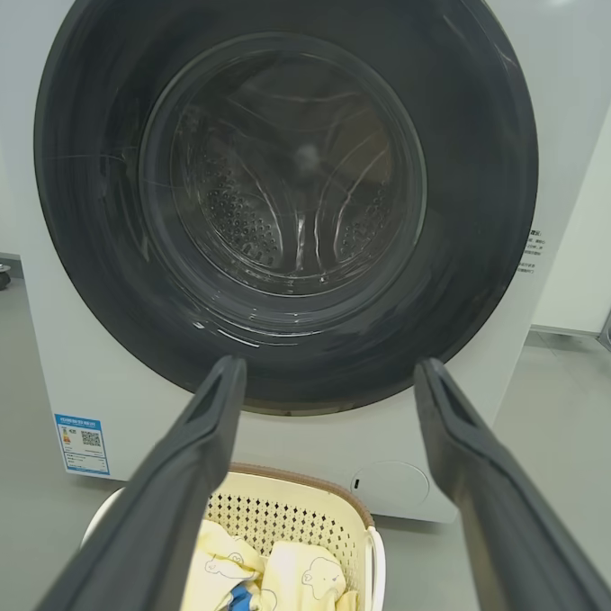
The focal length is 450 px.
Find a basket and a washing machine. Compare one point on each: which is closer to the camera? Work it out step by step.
Basket: pixel (274, 505), depth ~ 56.4 cm
Washing machine: pixel (297, 156), depth ~ 48.1 cm
Depths: 48.1 < 56.4
Closer: washing machine
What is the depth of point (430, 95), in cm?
38.6
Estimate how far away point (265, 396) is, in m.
0.518
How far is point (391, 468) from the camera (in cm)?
60.8
